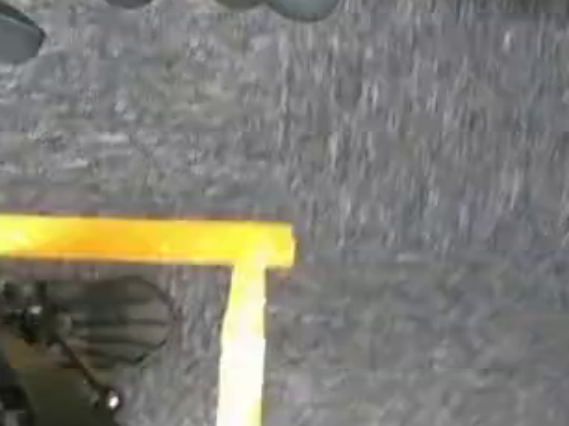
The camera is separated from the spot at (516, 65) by 0.437m.
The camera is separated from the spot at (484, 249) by 0.452m.
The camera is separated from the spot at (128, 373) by 0.437m.
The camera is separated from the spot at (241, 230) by 0.431m.
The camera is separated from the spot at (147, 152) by 0.416m.
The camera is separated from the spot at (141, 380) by 0.439m.
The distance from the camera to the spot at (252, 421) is 0.452m.
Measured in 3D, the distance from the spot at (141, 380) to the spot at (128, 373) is 0.008m.
